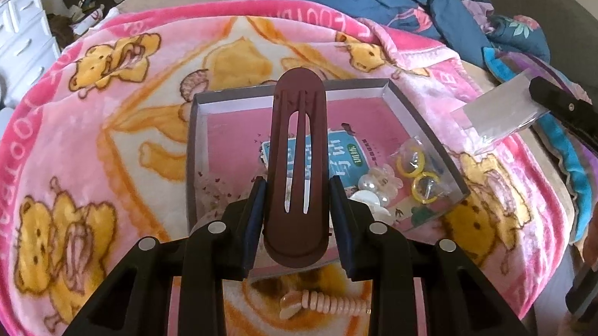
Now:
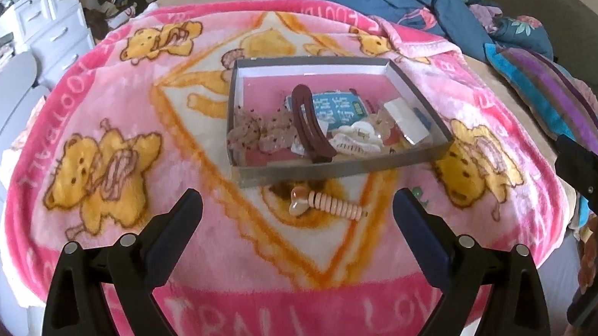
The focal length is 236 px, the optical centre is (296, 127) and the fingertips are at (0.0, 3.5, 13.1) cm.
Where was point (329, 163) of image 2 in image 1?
[324, 251]
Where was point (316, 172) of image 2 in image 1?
[308, 267]
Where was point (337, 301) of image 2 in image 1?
out of view
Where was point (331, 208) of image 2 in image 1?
[330, 309]
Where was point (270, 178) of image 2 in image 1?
[251, 278]
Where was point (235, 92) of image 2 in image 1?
[195, 141]
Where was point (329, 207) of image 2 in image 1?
[327, 309]
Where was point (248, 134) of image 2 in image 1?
[215, 208]
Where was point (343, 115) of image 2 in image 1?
[337, 167]
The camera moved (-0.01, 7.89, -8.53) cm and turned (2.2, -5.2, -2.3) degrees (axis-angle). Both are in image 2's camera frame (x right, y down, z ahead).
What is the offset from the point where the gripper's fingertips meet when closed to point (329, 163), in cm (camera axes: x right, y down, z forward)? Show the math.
In image 1: (324, 251)
Lens distortion: too large to triangulate
Depth by eye ≈ 24.5 cm
Right of the camera = (x - centre x) * depth / focal length = (329 - 296) * 24.5 / 236 = 3.4 cm
Down from the camera = (y - centre y) * depth / focal length = (163 - 127) * 24.5 / 236 = 3.7 cm
From the fingertips = (right, down, depth) - fingertips = (3.4, 3.7, 24.5) - (0.0, 3.5, 13.1) = (3.4, 0.2, 11.4) cm
Between the fingers? no
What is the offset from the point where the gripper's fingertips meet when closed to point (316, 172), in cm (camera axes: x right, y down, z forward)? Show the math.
In image 1: (308, 267)
Lens distortion: too large to triangulate
Depth by eye ≈ 25.6 cm
Right of the camera = (x - centre x) * depth / focal length = (316 - 296) * 25.6 / 236 = 2.2 cm
Down from the camera = (y - centre y) * depth / focal length = (172 - 127) * 25.6 / 236 = 4.9 cm
From the fingertips = (right, down, depth) - fingertips = (2.2, 4.9, 25.6) - (0.0, 3.5, 13.1) = (2.2, 1.4, 12.5) cm
Between the fingers? no
